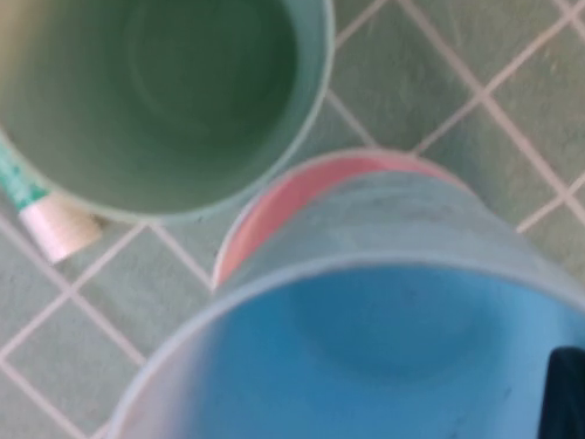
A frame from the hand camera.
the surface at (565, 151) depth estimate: 0.246 m
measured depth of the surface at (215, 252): 0.255 m
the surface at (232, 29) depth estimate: 0.233 m
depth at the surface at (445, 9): 0.237 m
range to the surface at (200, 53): 0.236 m
